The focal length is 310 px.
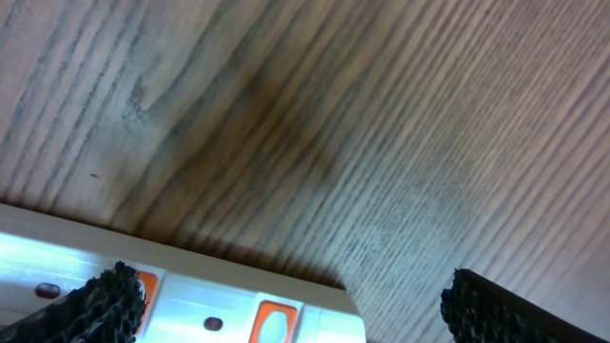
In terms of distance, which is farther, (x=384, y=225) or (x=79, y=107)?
(x=384, y=225)

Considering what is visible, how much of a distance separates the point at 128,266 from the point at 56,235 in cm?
3.1

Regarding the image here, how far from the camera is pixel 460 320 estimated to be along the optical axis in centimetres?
9.1

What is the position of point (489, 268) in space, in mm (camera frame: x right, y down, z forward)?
(99, 52, 167)

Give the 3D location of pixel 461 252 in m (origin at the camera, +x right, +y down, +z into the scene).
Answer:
(0.081, 0.042, 0.161)

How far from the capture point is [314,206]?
0.14 m

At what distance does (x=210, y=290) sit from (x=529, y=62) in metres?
0.17

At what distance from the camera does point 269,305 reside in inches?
4.79

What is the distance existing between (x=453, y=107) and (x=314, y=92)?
0.07m

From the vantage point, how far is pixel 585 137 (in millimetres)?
161

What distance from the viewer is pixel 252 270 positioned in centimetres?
13.4

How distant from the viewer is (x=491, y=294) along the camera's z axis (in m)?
0.08

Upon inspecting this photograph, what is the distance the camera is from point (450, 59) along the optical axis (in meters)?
0.14

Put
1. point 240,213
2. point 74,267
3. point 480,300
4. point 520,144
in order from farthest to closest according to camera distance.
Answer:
point 520,144 > point 240,213 > point 74,267 > point 480,300

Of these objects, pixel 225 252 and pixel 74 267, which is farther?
pixel 225 252

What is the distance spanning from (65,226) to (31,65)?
5.8cm

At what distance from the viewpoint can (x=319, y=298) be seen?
0.13 metres

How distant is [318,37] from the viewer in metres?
0.12

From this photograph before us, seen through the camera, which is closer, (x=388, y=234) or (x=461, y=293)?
(x=461, y=293)

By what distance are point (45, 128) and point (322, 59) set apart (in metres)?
0.11

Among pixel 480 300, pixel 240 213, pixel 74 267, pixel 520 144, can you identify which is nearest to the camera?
pixel 480 300

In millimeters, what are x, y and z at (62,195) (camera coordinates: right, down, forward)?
(-93, 9, 117)

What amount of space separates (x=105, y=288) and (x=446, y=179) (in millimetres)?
140
